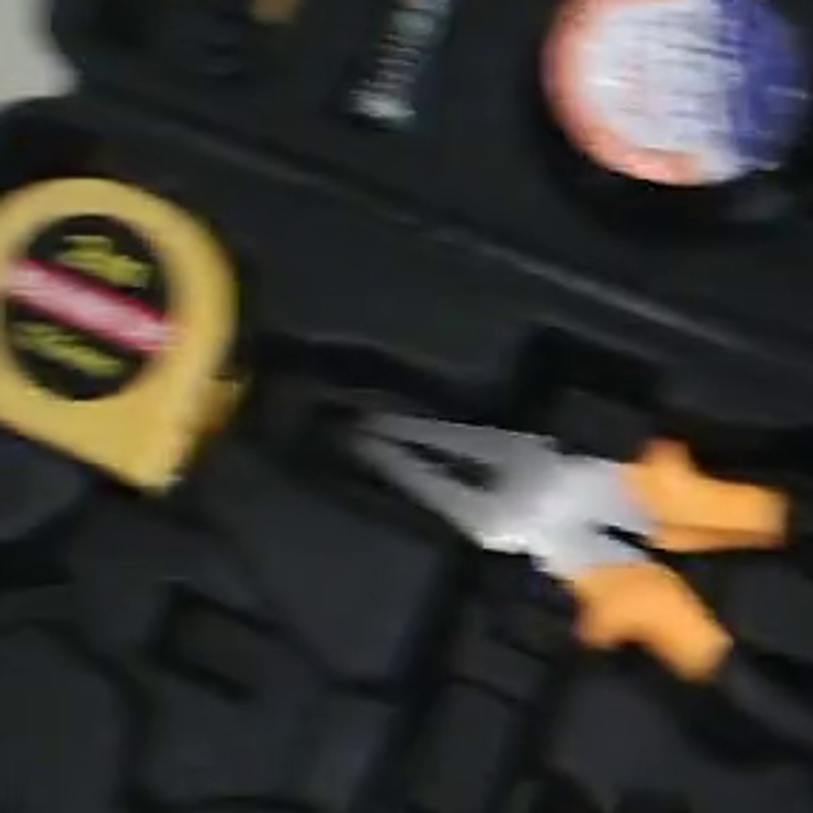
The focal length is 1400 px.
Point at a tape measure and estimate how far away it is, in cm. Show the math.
Pixel: (83, 328)
Endpoints: (46, 442), (156, 198)
Size in the image = √((156 - 46)² + (442 - 198)²) = 268 px
Actual size ≈ 5.5 cm
Distance = focal length · actual size / size in the image = 1400 · 5.5 / 268 = 28.7 cm
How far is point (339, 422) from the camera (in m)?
0.294
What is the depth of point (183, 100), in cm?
29.9
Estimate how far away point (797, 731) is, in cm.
26.2
